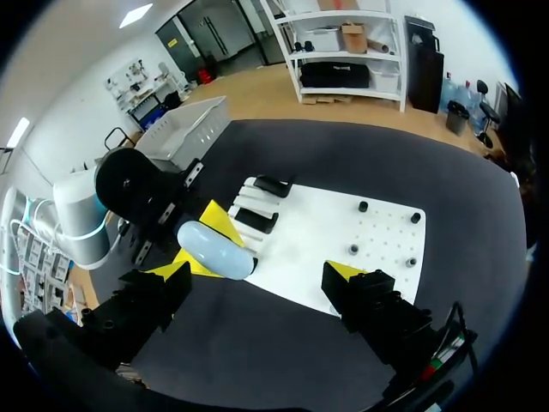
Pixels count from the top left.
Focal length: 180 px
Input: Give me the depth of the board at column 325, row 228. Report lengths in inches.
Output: about 8.9 inches
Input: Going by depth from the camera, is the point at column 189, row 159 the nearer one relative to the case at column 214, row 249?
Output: nope
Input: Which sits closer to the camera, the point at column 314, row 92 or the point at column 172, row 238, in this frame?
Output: the point at column 172, row 238
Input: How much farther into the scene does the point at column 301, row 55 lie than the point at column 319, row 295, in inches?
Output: about 42.9 inches
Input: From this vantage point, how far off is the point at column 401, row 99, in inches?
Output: about 45.3 inches
